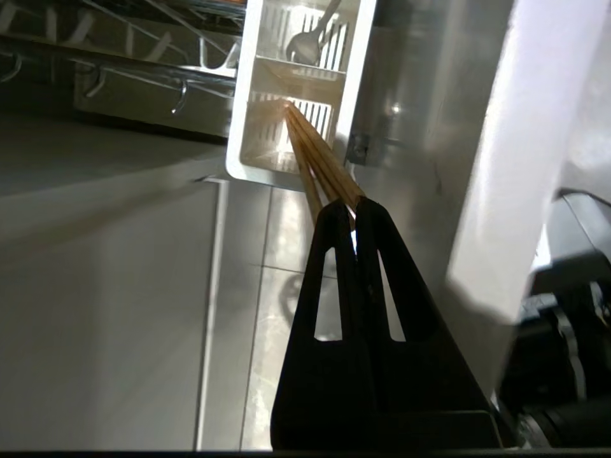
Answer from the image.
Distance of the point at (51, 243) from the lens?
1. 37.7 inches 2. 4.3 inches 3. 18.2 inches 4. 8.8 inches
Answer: 4. 8.8 inches
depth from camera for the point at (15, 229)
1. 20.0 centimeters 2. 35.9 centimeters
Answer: 1. 20.0 centimeters
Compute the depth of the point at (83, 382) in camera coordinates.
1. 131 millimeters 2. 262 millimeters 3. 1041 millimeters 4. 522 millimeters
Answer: 2. 262 millimeters
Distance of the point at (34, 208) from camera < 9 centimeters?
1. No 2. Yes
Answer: 1. No
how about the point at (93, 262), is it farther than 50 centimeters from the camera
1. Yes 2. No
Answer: 2. No
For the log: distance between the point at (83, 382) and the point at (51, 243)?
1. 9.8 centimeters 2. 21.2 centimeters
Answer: 1. 9.8 centimeters
